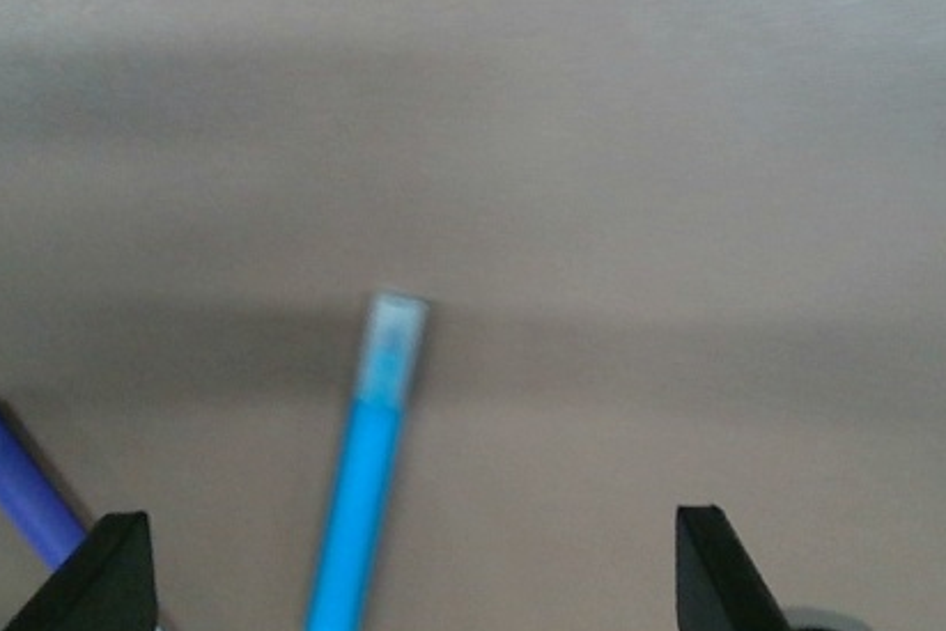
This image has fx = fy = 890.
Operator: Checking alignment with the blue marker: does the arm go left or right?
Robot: left
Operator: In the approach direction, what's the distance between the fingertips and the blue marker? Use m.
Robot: 0.116
